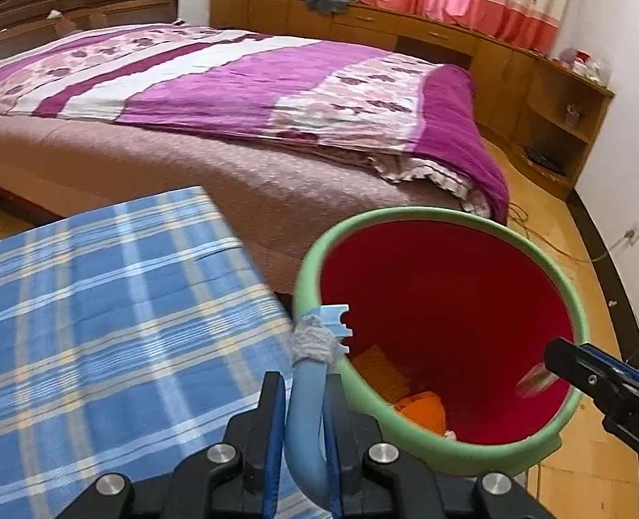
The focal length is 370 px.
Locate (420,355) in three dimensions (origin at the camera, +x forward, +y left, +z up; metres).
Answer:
(0.451, -0.132, -0.122)

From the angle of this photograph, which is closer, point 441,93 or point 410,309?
point 410,309

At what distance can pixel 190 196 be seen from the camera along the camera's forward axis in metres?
0.38

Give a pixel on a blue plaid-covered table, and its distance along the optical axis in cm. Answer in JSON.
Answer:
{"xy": [13, 372], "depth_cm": 18.2}

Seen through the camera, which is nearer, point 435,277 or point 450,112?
point 435,277

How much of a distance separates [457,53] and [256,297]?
2.88 metres

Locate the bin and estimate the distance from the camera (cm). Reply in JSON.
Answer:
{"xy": [437, 336], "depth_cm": 42.5}

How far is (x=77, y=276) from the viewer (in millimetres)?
262

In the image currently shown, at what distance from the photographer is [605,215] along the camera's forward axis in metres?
1.46

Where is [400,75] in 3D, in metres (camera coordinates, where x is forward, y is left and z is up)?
(1.213, -0.300, 0.686)

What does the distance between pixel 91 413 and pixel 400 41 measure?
3.02m

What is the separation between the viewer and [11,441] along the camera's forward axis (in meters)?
0.15

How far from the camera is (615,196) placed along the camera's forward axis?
137.9cm

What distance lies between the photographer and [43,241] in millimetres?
289

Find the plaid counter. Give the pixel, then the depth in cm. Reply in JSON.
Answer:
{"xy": [13, 341], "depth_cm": 20.1}

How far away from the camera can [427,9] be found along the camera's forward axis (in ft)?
7.92

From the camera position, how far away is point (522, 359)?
31.9 centimetres

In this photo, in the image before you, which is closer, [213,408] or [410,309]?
[213,408]

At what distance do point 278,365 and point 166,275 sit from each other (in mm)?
123

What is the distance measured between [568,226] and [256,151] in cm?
183.4
